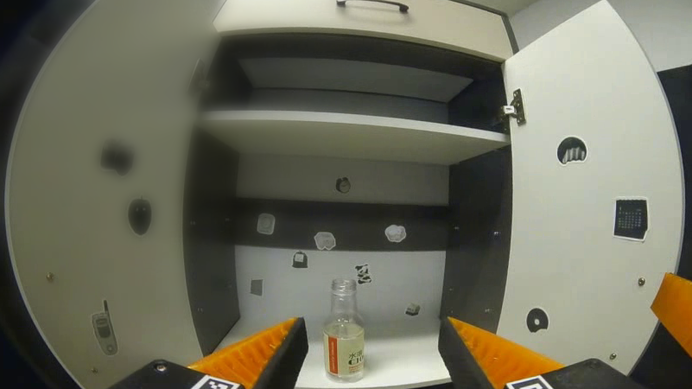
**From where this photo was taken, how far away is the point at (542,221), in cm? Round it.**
The range from the camera to the point at (542,221) is 28 cm.

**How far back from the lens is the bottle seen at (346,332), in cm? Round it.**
The distance from the camera to the bottle seen at (346,332) is 34 cm.

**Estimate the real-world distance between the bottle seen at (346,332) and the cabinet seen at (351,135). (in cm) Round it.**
Taking depth into account, the bottle seen at (346,332) and the cabinet seen at (351,135) are 33 cm apart.

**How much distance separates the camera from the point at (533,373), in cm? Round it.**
The camera depth at the point at (533,373) is 7 cm.

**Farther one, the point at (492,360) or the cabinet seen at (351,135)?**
Checking the point at (492,360) against the cabinet seen at (351,135), the farther from the camera turns out to be the cabinet seen at (351,135).

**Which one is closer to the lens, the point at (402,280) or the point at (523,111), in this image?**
Between the point at (402,280) and the point at (523,111), the one more in the foreground is the point at (523,111).

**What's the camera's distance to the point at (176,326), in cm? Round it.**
As far as I can tell, the point at (176,326) is 28 cm from the camera.

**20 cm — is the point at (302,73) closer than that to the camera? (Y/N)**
N

